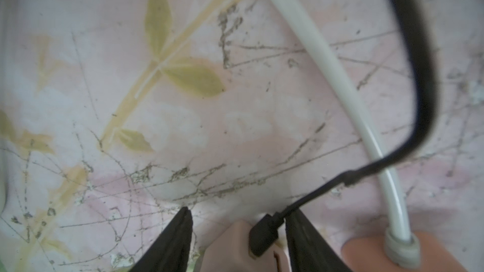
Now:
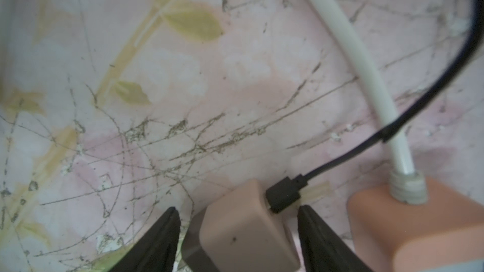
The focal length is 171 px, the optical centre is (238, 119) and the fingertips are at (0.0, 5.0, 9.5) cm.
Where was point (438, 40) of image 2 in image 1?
[456, 107]
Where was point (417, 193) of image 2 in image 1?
[410, 260]
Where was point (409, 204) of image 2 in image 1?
[400, 267]
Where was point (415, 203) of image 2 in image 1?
[407, 267]
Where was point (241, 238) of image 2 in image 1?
out of view
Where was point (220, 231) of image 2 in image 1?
out of view
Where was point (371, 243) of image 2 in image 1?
out of view
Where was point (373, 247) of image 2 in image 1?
out of view
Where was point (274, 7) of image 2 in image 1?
[279, 66]
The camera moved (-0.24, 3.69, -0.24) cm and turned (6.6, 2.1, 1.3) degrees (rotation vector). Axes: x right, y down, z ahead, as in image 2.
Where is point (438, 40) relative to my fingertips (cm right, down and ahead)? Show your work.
In image 1: (456, 107)
Lens distortion: small
Without the rotation = (456, 107) rotated by (-6.6, -2.1, -1.3) degrees = (440, 122)
Shift in y = 122 - 40 = 82 px
Pixels from centre = 122 - 119 = 3 px
Depth = (focal length × move down - pixels from centre × move ahead) / shift = (171 × 3.69 - 3 × (-0.24)) / 82 = (630.99 - (-0.72)) / 82 = 631.71 / 82 = 7.7 cm
Right of the camera ≈ 9.1 cm
Down from the camera ≈ -3.3 cm
From the fingertips = (right, down, depth) - fingertips = (9.1, -3.3, 7.7) - (0.0, 5.0, 9.5) = (9.1, -8.3, -1.8) cm
Between the fingers? no
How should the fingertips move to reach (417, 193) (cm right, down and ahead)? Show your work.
In image 1: (410, 260)
Lens distortion: small
Without the rotation = (410, 260) rotated by (-6.6, -2.1, -1.3) degrees = (419, 286)
Shift in y = 286 - 193 = 93 px
Pixels from centre = 286 - 119 = 167 px
Depth = (focal length × move down - pixels from centre × move ahead) / shift = (171 × 3.69 - 167 × (-0.24)) / 93 = (630.99 - (-40.08)) / 93 = 671.07 / 93 = 7.2 cm
Right of the camera = (x - centre x) × depth / focal length = (417 - 238) × 7.2 / 171 = 7.5 cm
Down from the camera = (y - centre y) × depth / focal length = (193 - 119) × 7.2 / 171 = 3.1 cm
From the fingertips = (right, down, depth) - fingertips = (7.5, 3.1, 7.2) - (0.0, 5.0, 9.5) = (7.5, -1.9, -2.3) cm
Between the fingers? no
